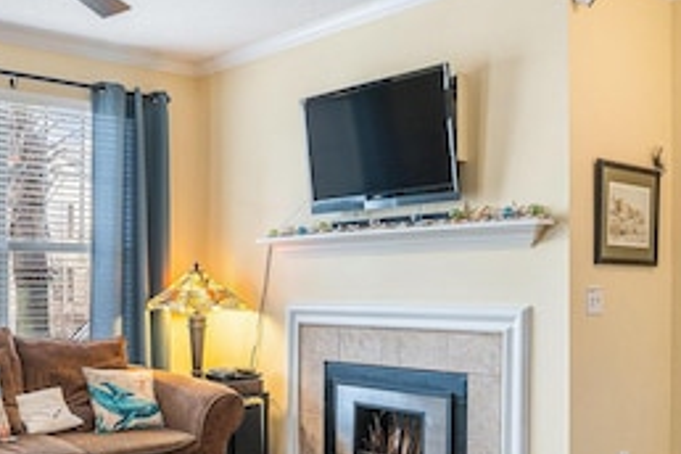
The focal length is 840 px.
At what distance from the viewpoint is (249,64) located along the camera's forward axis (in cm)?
529

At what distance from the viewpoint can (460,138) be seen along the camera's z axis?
4069 millimetres

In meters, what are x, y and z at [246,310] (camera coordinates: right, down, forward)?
(-0.57, 0.51, 5.02)

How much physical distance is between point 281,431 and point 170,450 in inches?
43.0

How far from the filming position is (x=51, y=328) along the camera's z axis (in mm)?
4809

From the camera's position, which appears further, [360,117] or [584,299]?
[360,117]

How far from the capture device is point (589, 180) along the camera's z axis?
12.3 feet

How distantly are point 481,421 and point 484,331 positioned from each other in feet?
1.33

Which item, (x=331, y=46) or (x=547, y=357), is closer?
(x=547, y=357)

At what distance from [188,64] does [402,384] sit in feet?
8.67

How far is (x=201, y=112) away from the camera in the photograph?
5642mm

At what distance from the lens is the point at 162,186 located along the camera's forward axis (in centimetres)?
518

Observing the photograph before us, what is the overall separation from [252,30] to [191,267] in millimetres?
1547

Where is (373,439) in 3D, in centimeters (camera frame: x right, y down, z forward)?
(16, 111, 433)

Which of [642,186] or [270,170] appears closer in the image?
[642,186]

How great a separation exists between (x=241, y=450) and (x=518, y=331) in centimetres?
180

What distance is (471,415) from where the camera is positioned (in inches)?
152

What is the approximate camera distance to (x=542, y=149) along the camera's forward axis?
3758 mm

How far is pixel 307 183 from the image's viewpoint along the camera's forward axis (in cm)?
481

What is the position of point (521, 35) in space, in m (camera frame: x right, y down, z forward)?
(0.77, -0.82, 3.85)

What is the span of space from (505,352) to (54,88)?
118 inches
